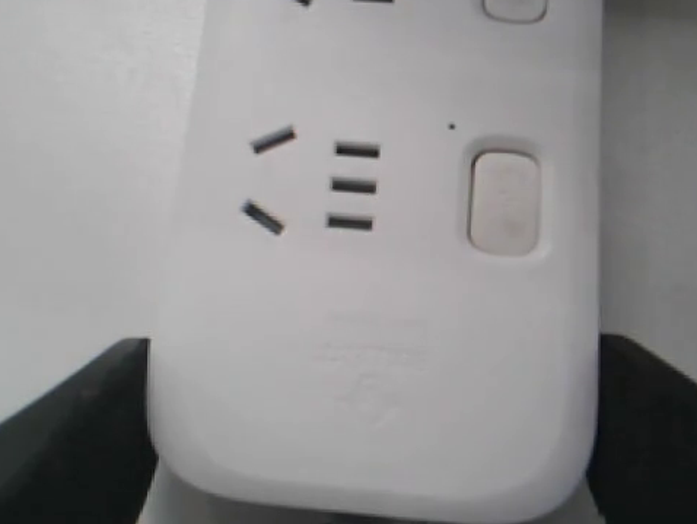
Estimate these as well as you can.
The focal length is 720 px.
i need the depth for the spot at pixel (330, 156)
Approx. 11.9 cm.
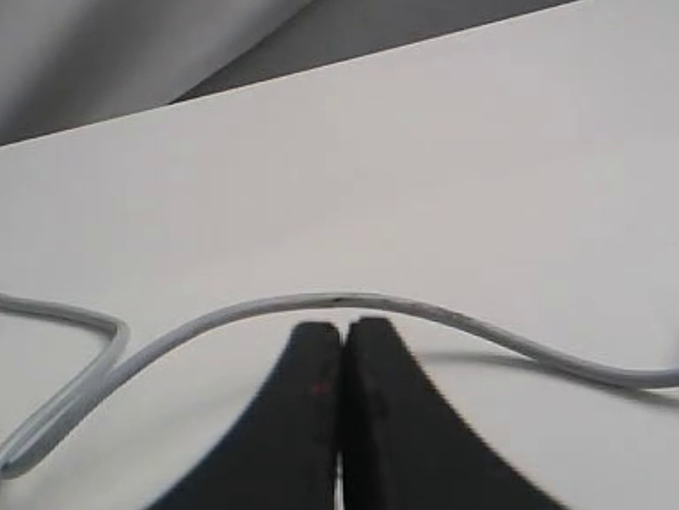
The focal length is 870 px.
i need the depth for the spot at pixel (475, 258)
Approx. 44.3 cm.
